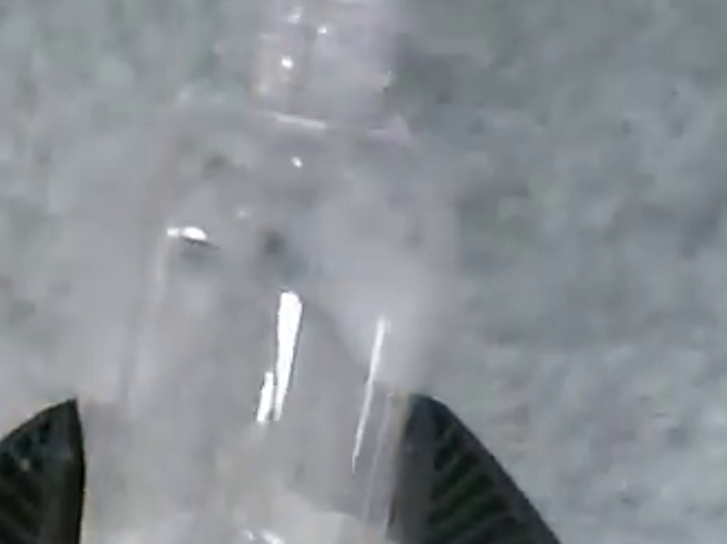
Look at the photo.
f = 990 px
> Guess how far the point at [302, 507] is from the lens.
Roughly 14.0 cm.
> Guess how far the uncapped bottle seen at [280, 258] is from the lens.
Roughly 13.0 cm.
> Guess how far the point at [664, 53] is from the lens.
Roughly 12.6 cm.
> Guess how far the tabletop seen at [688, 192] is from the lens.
Roughly 13.4 cm.
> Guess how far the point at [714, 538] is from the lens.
Roughly 15.6 cm.
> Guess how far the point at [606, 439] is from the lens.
Roughly 14.8 cm.
